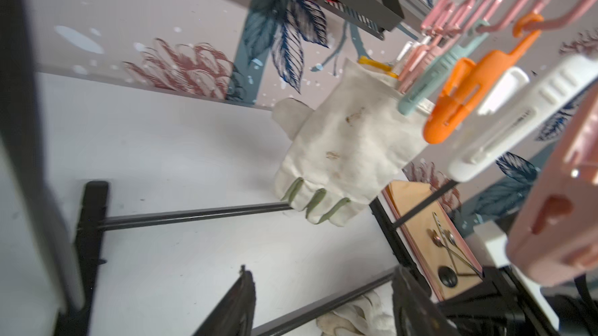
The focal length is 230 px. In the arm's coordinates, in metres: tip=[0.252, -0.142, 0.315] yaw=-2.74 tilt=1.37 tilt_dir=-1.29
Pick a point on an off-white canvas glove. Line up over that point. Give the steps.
Off-white canvas glove: at (355, 140)
Where the gripper would land: below the picture
Offset right in the picture ≈ 0.073 m
Offset up in the picture ≈ 0.182 m
Picture right, in the arm's axes = (cos(yaw), sin(yaw)) = (cos(-2.74), sin(-2.74)) = (-0.920, -0.391)
Picture up, in the arm's axes = (-sin(yaw), cos(yaw)) = (0.391, -0.920)
Move = offset right · picture right + offset up · picture up = 0.073 · (-0.920, -0.391) + 0.182 · (0.391, -0.920) = (0.004, -0.196) m
Target = tip + move = (0.252, -0.142) + (0.004, -0.196) = (0.256, -0.338) m
Length of the move = √(0.004² + (-0.196)²) = 0.196 m
Lined up to begin with (within 0.02 m)? 0.196 ≥ 0.02, so no
